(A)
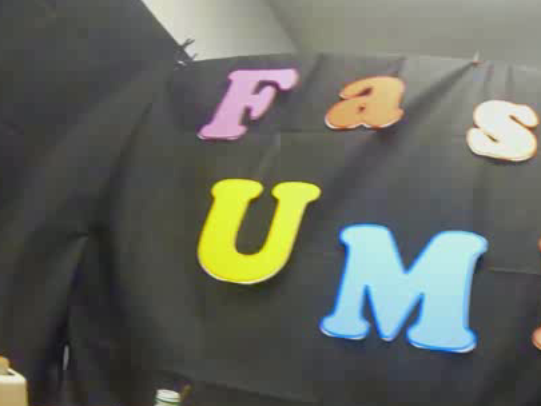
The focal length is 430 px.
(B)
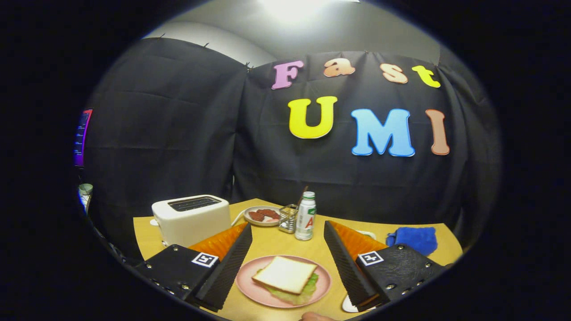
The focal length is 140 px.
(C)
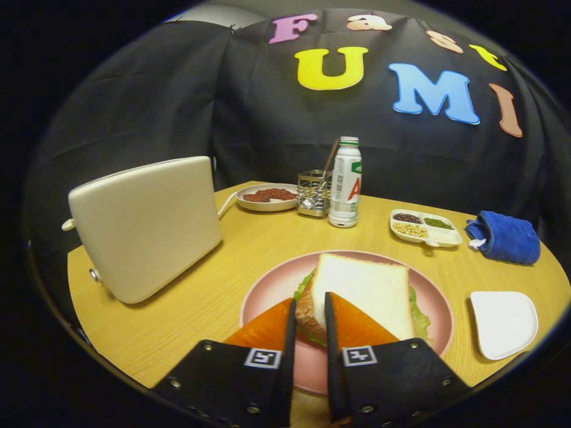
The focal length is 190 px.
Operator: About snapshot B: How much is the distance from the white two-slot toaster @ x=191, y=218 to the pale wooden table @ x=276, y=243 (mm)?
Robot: Roughly 299 mm
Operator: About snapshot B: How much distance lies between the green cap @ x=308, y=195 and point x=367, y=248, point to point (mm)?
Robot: Roughly 358 mm
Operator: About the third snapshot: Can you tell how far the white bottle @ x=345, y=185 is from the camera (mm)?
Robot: Roughly 347 mm
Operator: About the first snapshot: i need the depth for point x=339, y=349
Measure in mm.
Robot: Roughly 841 mm
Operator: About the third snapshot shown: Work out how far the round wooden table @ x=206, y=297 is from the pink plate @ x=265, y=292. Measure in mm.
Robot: Roughly 84 mm
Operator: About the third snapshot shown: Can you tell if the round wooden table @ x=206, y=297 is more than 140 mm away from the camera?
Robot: Yes
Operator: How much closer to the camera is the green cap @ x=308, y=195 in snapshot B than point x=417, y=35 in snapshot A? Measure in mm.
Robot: 1483 mm
